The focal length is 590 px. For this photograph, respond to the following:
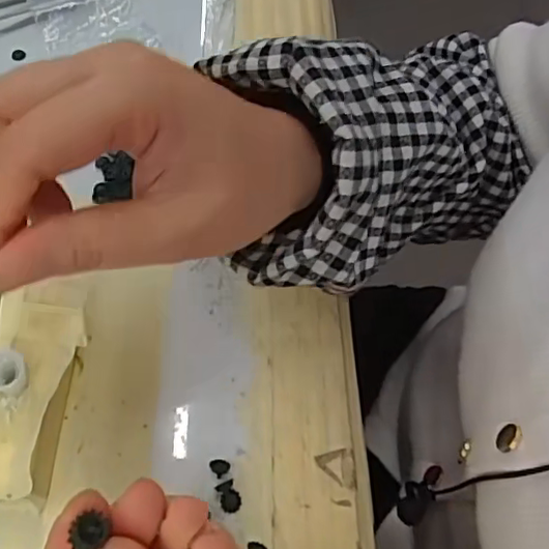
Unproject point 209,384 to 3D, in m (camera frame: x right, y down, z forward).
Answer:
(-0.030, 0.047, 0.272)

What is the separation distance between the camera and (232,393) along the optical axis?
0.273m

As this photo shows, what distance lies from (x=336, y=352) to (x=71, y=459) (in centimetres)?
12.4

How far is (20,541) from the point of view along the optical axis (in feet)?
0.780

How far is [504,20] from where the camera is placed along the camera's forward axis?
225.5cm

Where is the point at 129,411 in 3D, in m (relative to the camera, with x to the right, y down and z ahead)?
(-0.063, 0.058, 0.263)

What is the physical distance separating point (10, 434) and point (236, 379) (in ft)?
0.318

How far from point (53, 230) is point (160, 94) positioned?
0.164 feet

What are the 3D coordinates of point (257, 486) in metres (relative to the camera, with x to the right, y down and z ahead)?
(-0.009, 0.084, 0.260)

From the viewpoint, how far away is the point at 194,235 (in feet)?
0.602

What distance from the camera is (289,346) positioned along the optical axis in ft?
0.940

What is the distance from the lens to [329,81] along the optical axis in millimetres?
206

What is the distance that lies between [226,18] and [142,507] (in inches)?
12.39

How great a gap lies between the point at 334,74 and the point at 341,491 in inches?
6.58

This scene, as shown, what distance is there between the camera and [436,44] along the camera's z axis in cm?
34.0

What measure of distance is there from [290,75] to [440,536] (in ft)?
0.788

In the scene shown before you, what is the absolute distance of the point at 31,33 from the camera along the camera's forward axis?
342 millimetres

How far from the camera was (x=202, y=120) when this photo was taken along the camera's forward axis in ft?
0.583
